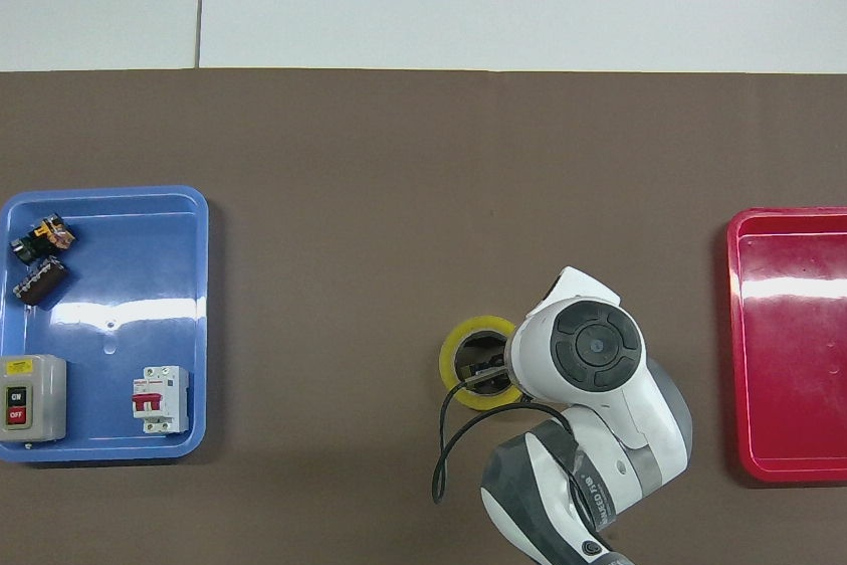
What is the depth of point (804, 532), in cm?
83.5
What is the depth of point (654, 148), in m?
0.886
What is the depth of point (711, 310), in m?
0.862
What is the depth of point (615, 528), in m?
0.838
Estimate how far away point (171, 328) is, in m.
0.852
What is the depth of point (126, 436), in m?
0.842
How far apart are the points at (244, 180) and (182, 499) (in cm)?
40.7
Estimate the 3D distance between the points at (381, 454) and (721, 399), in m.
0.425
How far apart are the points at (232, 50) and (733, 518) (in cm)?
87.7
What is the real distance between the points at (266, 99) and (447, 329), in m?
0.385
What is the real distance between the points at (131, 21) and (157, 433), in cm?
55.2
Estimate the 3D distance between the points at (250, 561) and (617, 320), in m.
0.569
